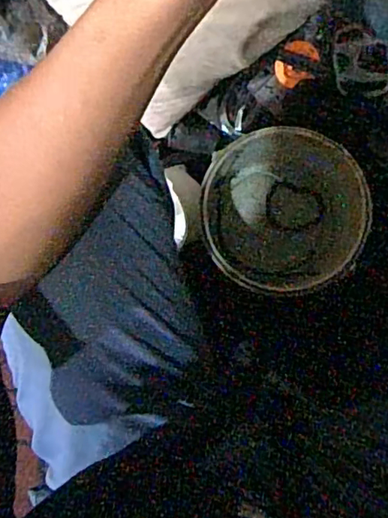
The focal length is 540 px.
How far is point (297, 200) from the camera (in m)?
0.725
